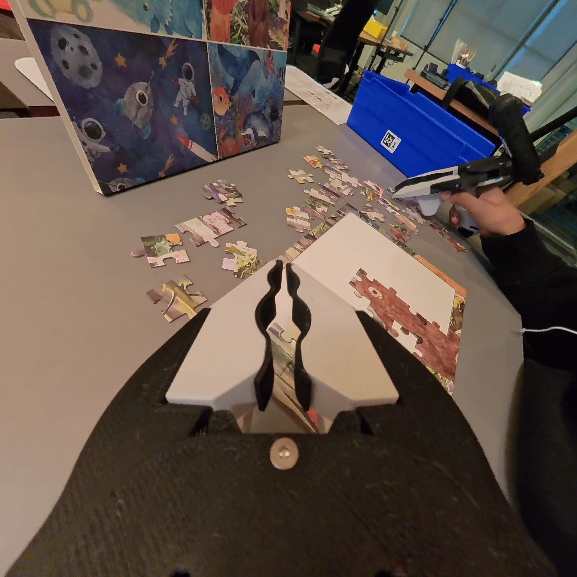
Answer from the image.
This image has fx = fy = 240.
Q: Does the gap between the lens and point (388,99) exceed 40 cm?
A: Yep.
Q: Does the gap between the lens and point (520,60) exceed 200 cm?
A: Yep.
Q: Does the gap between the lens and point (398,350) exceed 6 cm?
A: Yep.
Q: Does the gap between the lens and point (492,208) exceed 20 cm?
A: Yep.
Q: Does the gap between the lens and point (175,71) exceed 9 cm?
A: Yep.
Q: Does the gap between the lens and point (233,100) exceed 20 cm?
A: Yep.
